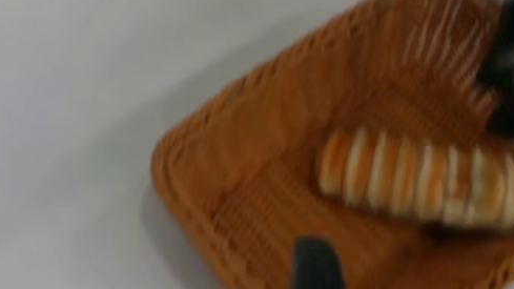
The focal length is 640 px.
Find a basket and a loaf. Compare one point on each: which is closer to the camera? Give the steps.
Basket: at (392, 63), depth ~ 52.2 cm
Loaf: at (392, 173), depth ~ 44.2 cm
Comparison: 44.2 < 52.2
Closer: loaf
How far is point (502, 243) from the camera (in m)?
0.421
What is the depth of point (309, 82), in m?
0.474
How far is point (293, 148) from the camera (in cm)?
49.8
